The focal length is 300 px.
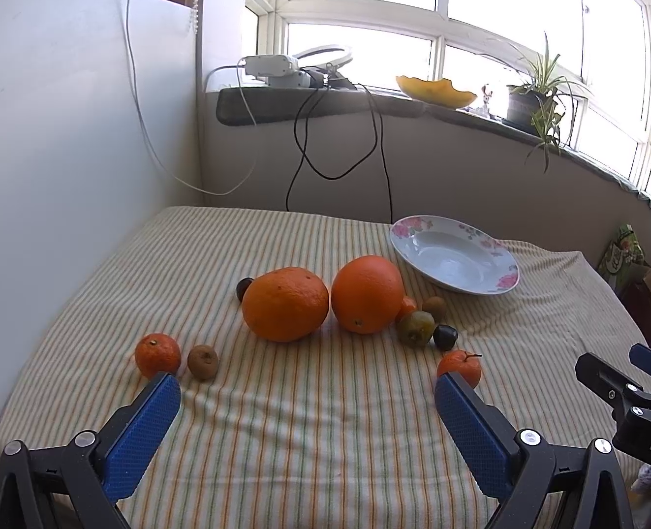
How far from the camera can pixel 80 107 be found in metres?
0.23

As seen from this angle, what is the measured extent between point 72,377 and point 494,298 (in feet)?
1.50

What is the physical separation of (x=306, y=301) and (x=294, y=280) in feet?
0.06

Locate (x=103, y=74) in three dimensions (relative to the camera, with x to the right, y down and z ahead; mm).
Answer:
(-274, -251, 247)

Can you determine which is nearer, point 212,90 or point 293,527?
point 293,527

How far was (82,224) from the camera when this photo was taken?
0.28 metres

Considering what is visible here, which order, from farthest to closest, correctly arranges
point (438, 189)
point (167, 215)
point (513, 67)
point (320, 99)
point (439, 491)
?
point (513, 67), point (438, 189), point (320, 99), point (167, 215), point (439, 491)

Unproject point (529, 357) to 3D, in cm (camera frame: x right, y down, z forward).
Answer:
(21.1, 9.0, 24.8)

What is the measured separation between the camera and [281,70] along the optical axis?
51.9 centimetres

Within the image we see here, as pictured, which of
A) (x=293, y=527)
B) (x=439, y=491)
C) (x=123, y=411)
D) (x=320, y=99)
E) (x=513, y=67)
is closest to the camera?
(x=123, y=411)

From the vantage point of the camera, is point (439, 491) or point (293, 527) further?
point (439, 491)

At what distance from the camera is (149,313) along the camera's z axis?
0.26m

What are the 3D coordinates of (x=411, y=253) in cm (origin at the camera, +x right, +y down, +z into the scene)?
(10.8, -1.5, 37.1)

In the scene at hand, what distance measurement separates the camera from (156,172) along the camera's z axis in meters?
0.43

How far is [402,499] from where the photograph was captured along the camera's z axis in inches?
5.65

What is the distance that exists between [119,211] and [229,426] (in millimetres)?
340

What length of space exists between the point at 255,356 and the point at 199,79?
0.57m

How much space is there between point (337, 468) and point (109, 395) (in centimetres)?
18.4

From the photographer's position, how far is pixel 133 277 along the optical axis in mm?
304

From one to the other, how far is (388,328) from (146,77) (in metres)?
0.49

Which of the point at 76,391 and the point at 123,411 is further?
the point at 76,391

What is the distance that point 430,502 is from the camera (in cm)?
14.1

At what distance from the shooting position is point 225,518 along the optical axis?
0.12 meters
